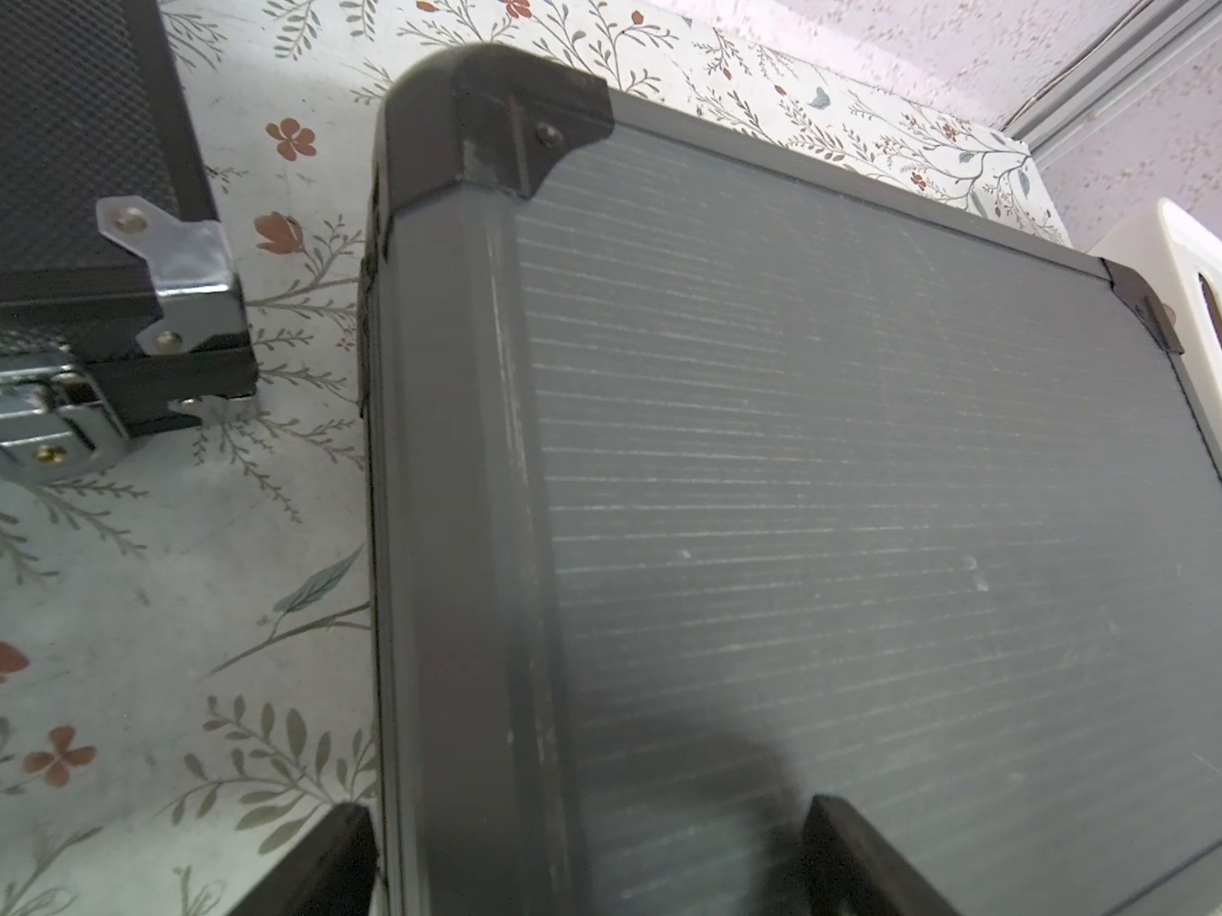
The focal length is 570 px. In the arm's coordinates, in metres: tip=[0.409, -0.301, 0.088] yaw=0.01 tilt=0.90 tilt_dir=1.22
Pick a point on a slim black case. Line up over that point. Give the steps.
Slim black case: pixel (3, 111)
Going straight down, the gripper lands at: (602, 828)
Error right in the picture ~ -0.122 m
Error up in the picture ~ 0.127 m
Picture right, in the arm's axes = (cos(yaw), sin(yaw)) = (cos(0.01), sin(0.01)) = (1.000, 0.010)
Picture up, in the arm's axes = (-sin(yaw), cos(yaw)) = (-0.010, 1.000)
Move = error right * picture right + error up * picture up = -0.122 * (1.000, 0.010) + 0.127 * (-0.010, 1.000) = (-0.123, 0.126) m
Goal = tip + move = (0.409, -0.301) + (-0.123, 0.126) = (0.286, -0.175) m
Length of the move = sqrt((-0.123)**2 + 0.126**2) = 0.176 m
Already lined up (within 0.02 m)? 0.176 >= 0.02, so no
